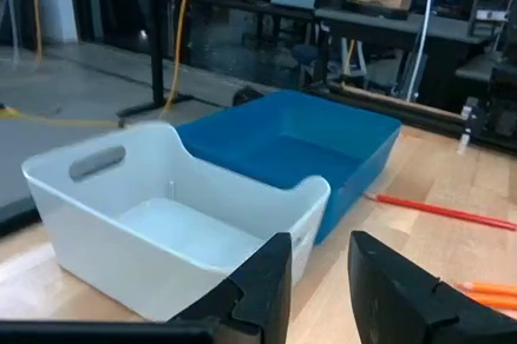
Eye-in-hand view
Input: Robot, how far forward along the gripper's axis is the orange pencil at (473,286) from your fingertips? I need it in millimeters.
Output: 183
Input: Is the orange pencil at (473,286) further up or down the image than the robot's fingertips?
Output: down
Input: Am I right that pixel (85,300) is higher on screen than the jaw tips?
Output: no
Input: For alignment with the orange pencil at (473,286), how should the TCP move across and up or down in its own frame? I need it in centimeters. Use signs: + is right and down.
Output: [15, 14]
